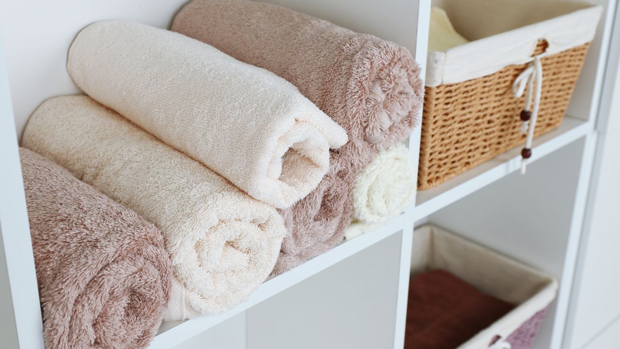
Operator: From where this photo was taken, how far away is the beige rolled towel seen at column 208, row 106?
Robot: ~34.8 inches
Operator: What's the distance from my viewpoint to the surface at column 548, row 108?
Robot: ~49.5 inches
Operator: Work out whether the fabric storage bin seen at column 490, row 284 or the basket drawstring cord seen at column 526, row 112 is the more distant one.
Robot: the fabric storage bin
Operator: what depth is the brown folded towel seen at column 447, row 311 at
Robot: ~59.8 inches
